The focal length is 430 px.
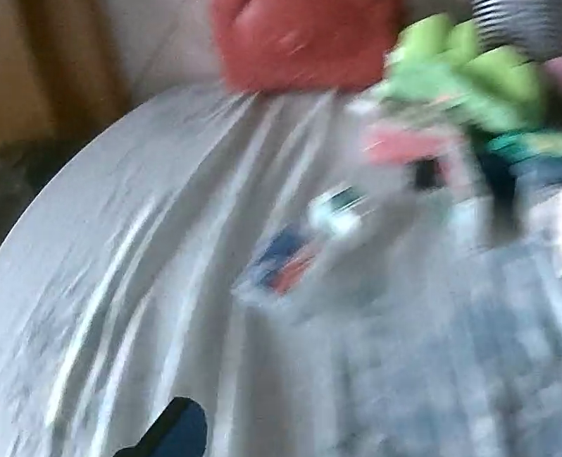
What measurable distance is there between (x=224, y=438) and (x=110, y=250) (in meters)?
0.275

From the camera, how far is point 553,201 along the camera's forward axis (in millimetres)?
375

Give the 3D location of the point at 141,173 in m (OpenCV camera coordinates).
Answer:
(-0.201, -0.081, 0.597)

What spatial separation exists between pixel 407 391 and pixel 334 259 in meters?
0.155

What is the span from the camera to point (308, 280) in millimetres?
410

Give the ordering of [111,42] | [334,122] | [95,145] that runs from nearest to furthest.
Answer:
[334,122] → [95,145] → [111,42]

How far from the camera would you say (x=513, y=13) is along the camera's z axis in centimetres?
50.5

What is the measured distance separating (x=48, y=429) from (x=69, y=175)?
419 mm

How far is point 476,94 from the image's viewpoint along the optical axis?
43.6 cm

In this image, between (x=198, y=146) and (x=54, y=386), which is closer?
(x=54, y=386)

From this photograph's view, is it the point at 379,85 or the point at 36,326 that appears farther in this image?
the point at 379,85

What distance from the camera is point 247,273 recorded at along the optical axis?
1.403 ft

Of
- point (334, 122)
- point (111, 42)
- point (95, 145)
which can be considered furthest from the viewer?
point (111, 42)

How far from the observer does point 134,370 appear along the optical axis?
365mm

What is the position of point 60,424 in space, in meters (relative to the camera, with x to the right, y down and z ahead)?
(-0.215, 0.167, 0.336)

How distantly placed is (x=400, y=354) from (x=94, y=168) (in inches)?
21.11

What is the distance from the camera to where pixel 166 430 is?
9.5 cm

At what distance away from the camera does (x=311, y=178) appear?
0.523m

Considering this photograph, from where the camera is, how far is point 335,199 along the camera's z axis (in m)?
0.438

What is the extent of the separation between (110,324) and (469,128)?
0.473 m

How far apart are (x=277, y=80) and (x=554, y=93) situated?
1.384ft

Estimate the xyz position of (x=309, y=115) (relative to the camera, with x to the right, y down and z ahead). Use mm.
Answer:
(38, -169, 637)
